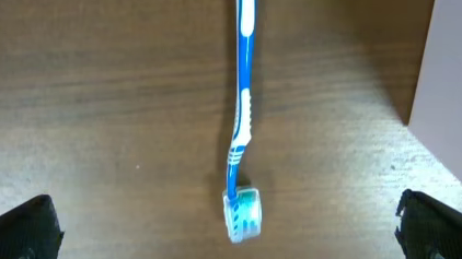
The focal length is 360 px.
Q1. Give me the fingertip distance to the blue toothbrush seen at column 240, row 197. (Unit: millimetres)
A1. Right now, the blue toothbrush is 143 mm from the gripper tips.

